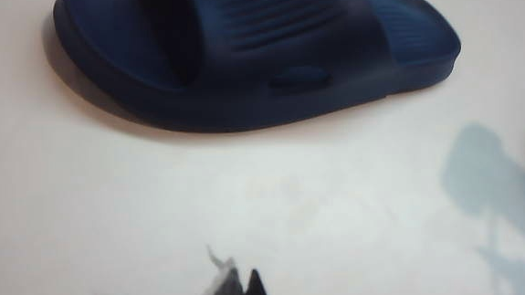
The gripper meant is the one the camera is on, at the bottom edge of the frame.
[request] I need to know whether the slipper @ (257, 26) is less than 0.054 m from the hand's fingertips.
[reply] No.
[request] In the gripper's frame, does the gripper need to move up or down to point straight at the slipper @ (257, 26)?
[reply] Up.
